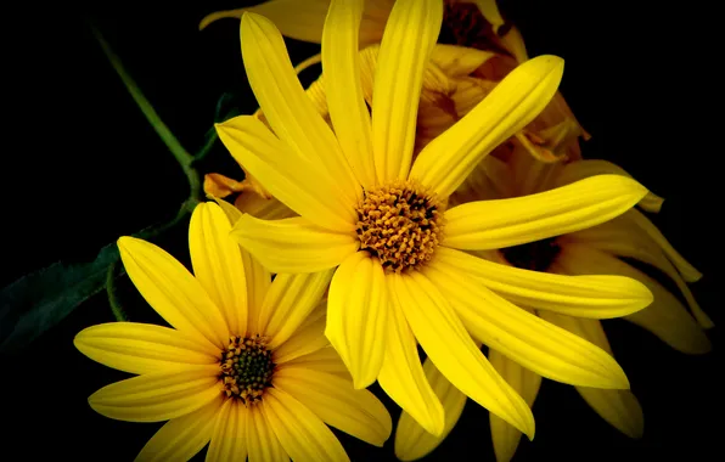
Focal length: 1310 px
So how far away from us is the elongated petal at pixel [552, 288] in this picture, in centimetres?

Approx. 22.1 cm

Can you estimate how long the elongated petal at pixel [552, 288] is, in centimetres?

Approx. 3.7 cm

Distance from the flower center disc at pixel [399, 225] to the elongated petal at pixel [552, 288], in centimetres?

Approx. 2.8 cm

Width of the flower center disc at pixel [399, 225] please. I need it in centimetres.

Approx. 1.5 cm

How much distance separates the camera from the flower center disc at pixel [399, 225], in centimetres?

Approx. 22.1 cm

